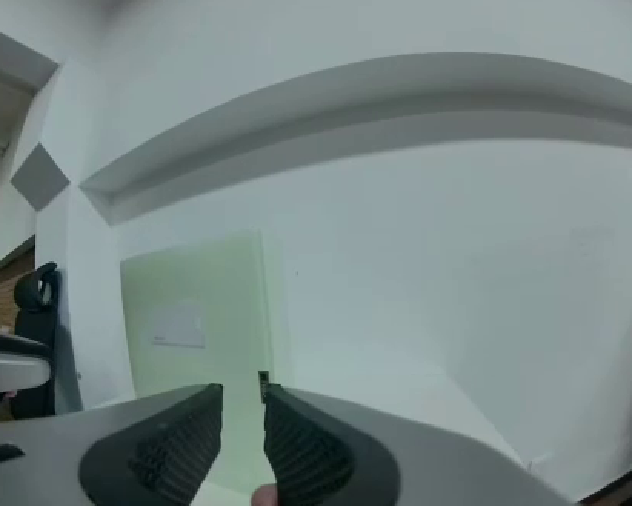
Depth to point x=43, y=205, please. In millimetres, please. 578
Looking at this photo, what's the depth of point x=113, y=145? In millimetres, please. 549
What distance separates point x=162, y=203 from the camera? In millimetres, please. 681
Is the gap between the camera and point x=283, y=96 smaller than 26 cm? no
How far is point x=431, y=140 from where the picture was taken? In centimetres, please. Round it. 59
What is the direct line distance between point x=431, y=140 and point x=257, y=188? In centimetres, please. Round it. 49
